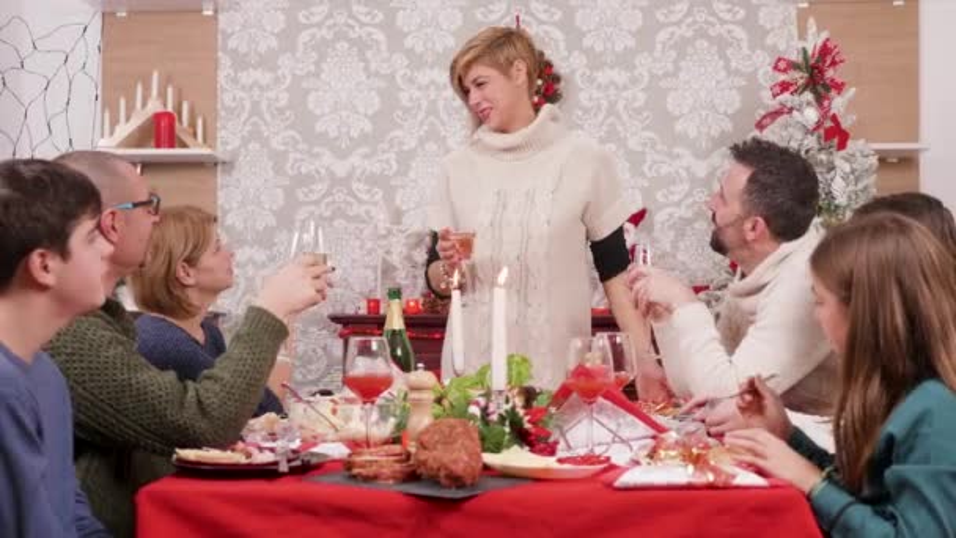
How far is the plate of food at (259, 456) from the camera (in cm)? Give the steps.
Edges: (172, 458), (328, 458)
True size ≈ 24.0 cm
Size in pixels = 328 - 172 = 156 px
Focal length ≈ 1140 px
Distance = focal length × true size / size in pixels = 1140 × 24.0 / 156 = 175.4 cm
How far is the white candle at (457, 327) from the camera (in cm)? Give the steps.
Edges: (453, 270), (458, 375)
True size ≈ 21.4 cm
Size in pixels = √((458 - 453)² + (375 - 270)²) = 105 px
Distance = focal length × true size / size in pixels = 1140 × 21.4 / 105 = 232.3 cm
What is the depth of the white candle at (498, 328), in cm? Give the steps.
Edges: (500, 269), (499, 391)
True size ≈ 22.3 cm
Size in pixels = √((500 - 499)² + (391 - 269)²) = 122 px
Distance = focal length × true size / size in pixels = 1140 × 22.3 / 122 = 208.4 cm
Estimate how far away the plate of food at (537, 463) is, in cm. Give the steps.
Edges: (481, 454), (595, 474)
True size ≈ 17.7 cm
Size in pixels = √((595 - 481)² + (474 - 454)²) = 116 px
Distance = focal length × true size / size in pixels = 1140 × 17.7 / 116 = 173.9 cm
